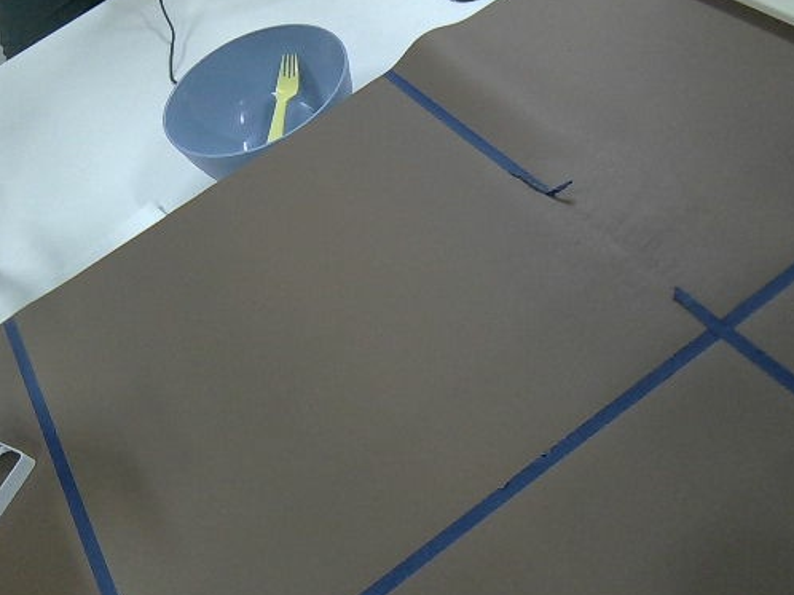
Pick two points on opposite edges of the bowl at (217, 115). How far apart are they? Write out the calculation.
Physical size ≈ 18.1 cm
Edge pixels: (174, 144), (336, 36)
Size in pixels = √((336 − 174)² + (144 − 36)²) = 195 px
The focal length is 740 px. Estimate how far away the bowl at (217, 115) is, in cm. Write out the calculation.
Depth = focal length × physical size / size in pixels = 740 × 18.1 / 195 = 68.7 cm
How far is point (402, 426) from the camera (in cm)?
45.7
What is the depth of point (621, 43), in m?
0.56
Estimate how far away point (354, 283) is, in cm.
52.0
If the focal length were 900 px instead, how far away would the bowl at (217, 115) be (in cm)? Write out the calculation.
Depth = focal length × physical size / size in pixels = 900 × 18.1 / 195 = 83.5 cm
